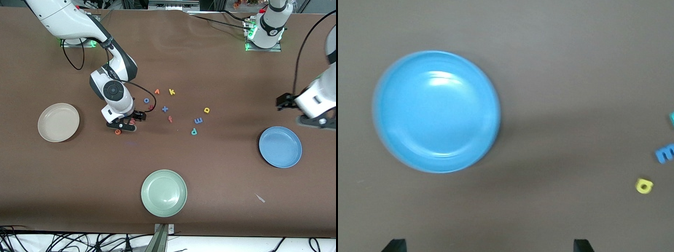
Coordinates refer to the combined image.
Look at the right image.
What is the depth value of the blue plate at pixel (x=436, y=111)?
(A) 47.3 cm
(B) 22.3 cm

A

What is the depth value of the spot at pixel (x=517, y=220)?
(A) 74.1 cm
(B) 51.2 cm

B

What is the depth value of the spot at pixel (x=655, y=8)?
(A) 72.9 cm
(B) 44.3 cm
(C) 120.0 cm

B

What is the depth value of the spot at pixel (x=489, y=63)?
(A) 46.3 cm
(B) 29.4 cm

A

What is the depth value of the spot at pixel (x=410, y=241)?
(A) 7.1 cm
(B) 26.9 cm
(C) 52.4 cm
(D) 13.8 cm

C

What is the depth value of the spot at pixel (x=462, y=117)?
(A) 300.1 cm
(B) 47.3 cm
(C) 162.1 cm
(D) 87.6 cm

B

